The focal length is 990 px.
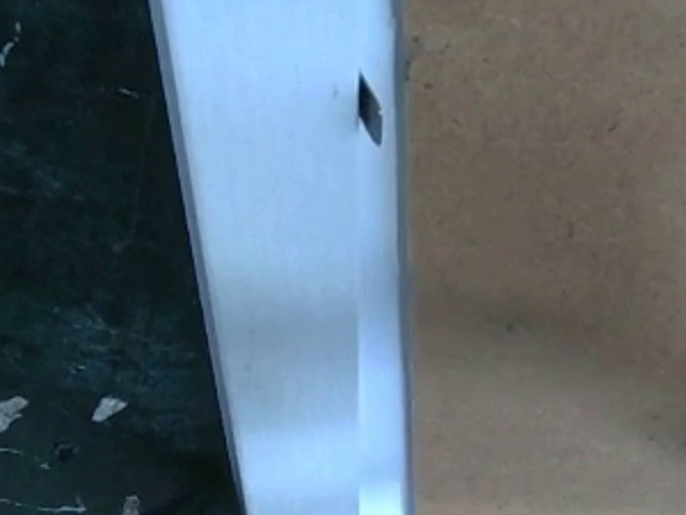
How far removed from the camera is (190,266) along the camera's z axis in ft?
0.388

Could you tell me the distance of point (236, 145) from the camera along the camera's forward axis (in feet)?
0.344

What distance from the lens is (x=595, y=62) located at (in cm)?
10.2

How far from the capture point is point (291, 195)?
0.110 m

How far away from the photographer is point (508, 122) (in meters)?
0.107

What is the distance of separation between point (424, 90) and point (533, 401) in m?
0.050

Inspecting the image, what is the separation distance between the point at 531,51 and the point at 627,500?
7.8 cm

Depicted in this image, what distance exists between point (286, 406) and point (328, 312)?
0.016 meters

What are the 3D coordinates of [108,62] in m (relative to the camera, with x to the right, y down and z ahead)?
(-0.021, -0.017, 0.098)

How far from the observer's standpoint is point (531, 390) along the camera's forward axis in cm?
13.2

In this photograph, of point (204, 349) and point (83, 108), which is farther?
point (204, 349)

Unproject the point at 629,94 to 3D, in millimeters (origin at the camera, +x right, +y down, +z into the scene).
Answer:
(31, -17, 105)

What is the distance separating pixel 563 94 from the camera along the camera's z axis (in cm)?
10.5

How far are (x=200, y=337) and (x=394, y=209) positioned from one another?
0.031 meters

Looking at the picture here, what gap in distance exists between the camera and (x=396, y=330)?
125 millimetres

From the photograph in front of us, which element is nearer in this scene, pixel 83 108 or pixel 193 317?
pixel 83 108

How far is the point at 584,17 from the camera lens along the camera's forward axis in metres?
0.099

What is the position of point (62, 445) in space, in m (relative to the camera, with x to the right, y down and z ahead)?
(-0.035, 0.024, 0.133)

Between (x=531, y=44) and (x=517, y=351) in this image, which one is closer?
(x=531, y=44)

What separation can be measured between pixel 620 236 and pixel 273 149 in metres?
0.042

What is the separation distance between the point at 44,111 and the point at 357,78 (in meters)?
0.029
